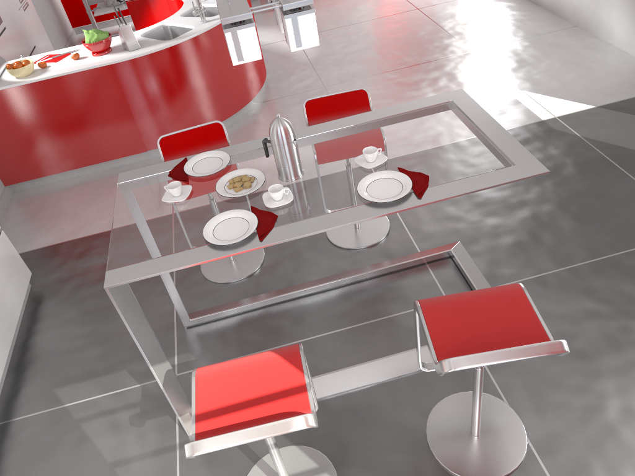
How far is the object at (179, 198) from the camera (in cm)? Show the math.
Opposite edges: (161, 200), (192, 188)
Actual size ≈ 13.8 cm
Size in the image = √((192 − 161)² + (200 − 188)²) = 33 px
Focal length ≈ 550 px
Distance from the camera = focal length × actual size / size in the image = 550 × 13.8 / 33 = 230.0 cm
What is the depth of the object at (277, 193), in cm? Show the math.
Opposite edges: (276, 183), (276, 201)
Actual size ≈ 7.0 cm
Size in the image = 201 − 183 = 18 px
Distance from the camera = focal length × actual size / size in the image = 550 × 7.0 / 18 = 213.9 cm
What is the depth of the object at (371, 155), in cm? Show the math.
Opposite edges: (362, 151), (381, 151)
Actual size ≈ 8.0 cm
Size in the image = 381 − 362 = 19 px
Distance from the camera = focal length × actual size / size in the image = 550 × 8.0 / 19 = 231.6 cm
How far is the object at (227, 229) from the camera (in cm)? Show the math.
Opposite edges: (203, 235), (257, 218)
Actual size ≈ 21.7 cm
Size in the image = √((257 − 203)² + (235 − 218)²) = 57 px
Distance from the camera = focal length × actual size / size in the image = 550 × 21.7 / 57 = 209.4 cm
